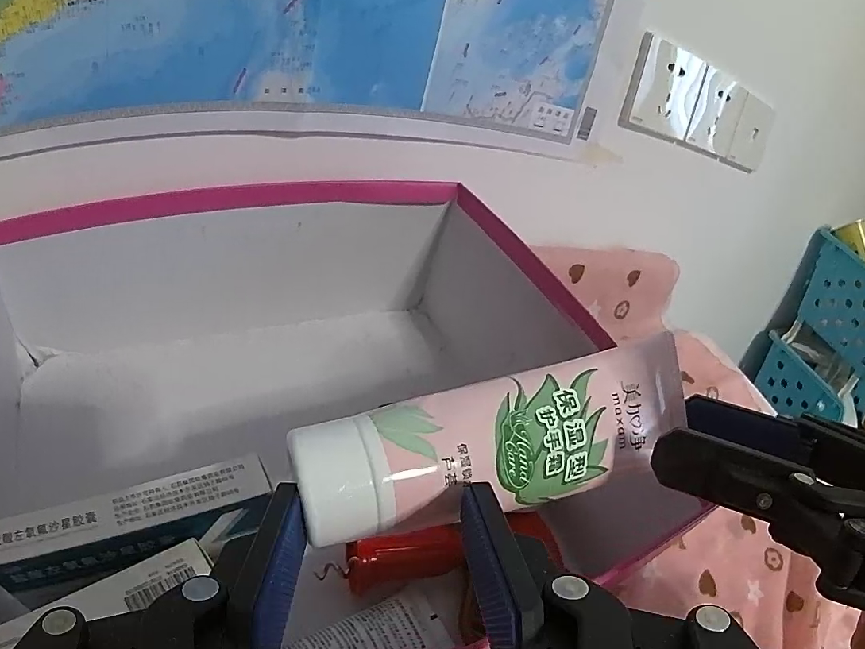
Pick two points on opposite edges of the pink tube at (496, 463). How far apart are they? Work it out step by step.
Real size ≈ 4.0 cm
Endpoints: (475, 383), (509, 510)
Size in pixels = √((509 - 475)² + (510 - 383)²) = 131 px
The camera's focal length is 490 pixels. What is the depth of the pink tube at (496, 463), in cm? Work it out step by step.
Distance from the camera = focal length × real size / size in pixels = 490 × 4.0 / 131 = 15.0 cm
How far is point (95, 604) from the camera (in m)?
0.125
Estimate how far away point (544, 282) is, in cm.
23.6
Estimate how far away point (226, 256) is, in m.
0.265
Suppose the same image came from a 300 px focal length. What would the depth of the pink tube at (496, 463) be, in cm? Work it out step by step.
Distance from the camera = focal length × real size / size in pixels = 300 × 4.0 / 131 = 9.2 cm
